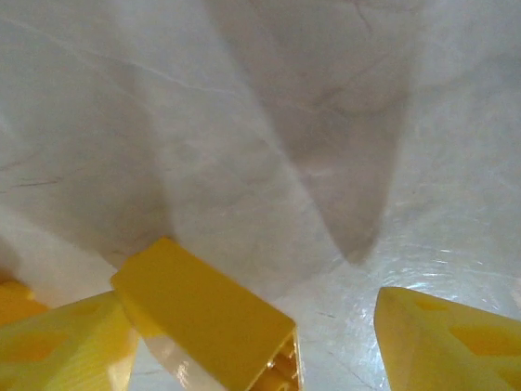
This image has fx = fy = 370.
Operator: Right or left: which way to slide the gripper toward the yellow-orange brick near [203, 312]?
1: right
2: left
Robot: 2
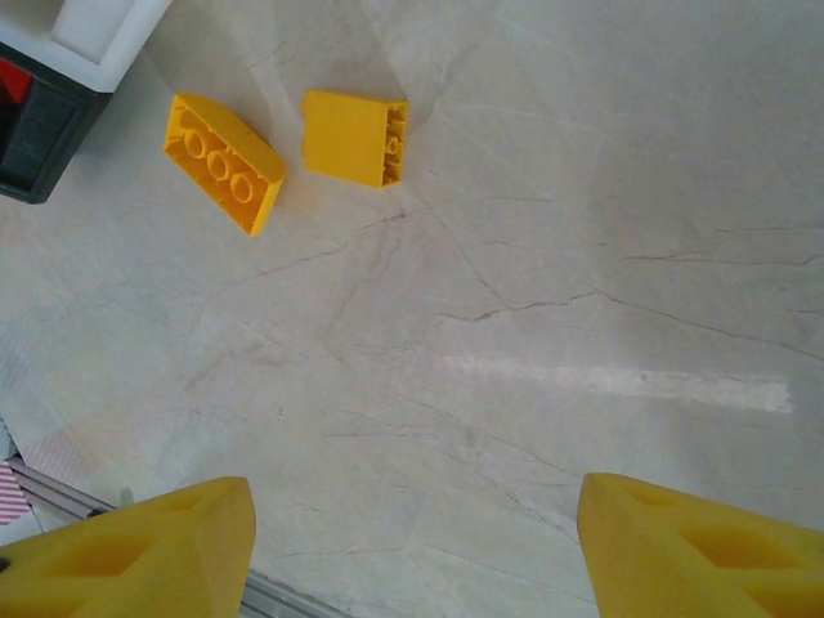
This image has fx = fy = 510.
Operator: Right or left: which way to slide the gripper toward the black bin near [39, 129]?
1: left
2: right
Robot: 1
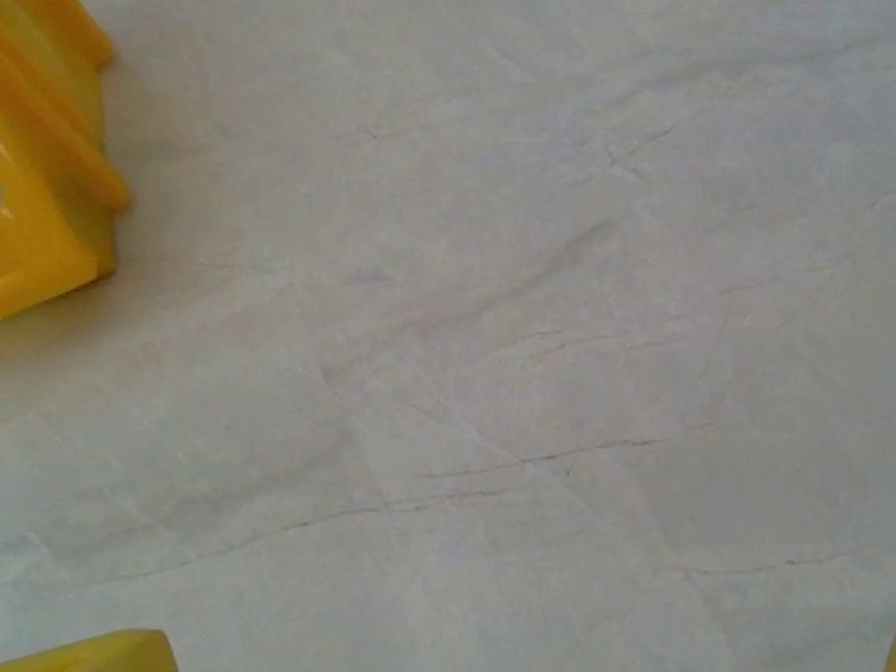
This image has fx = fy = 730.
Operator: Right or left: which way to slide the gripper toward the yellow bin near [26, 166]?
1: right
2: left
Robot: 2
